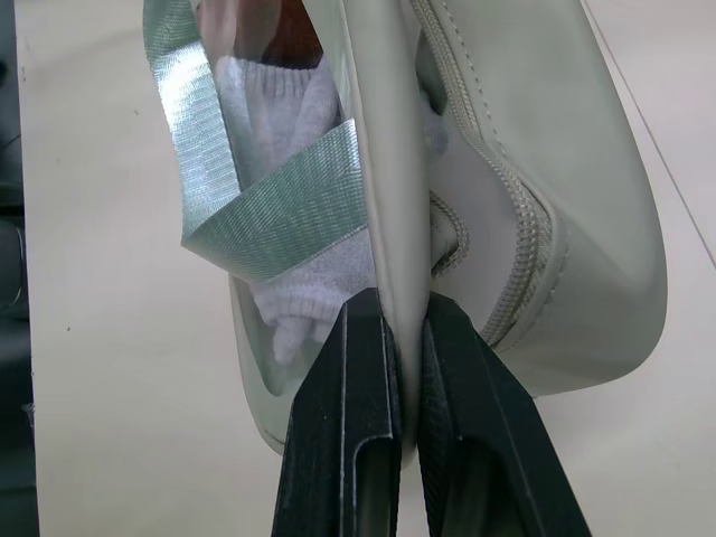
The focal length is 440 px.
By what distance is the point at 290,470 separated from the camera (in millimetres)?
57

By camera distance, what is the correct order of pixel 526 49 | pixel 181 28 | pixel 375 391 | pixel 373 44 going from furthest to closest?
pixel 181 28 → pixel 526 49 → pixel 373 44 → pixel 375 391

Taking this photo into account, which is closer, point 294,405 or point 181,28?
point 294,405

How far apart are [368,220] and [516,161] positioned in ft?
0.120

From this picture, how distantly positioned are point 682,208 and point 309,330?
275mm

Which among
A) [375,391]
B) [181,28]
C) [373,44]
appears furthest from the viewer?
[181,28]

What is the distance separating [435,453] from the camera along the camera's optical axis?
0.065 metres

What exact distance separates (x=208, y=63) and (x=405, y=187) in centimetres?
11.1

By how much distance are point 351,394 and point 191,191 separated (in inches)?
4.11

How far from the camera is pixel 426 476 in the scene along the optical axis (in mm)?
69

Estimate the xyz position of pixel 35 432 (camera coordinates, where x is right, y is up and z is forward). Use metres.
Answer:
(-0.132, -0.069, 0.183)

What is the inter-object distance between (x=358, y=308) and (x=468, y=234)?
0.097ft

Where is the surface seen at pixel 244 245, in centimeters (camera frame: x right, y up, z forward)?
(-2.7, 0.5, 11.1)

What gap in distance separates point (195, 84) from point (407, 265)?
4.61 inches

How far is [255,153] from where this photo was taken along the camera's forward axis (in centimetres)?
14.4

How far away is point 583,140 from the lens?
109 millimetres

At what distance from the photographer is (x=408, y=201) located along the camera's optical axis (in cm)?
8.1

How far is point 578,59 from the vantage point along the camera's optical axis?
0.117 metres

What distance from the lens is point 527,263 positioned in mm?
82

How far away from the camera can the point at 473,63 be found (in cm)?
10.3

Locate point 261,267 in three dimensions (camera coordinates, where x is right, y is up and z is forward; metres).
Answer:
(-0.024, 0.000, 0.117)

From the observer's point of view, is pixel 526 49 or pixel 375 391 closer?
pixel 375 391

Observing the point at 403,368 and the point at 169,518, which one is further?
the point at 169,518
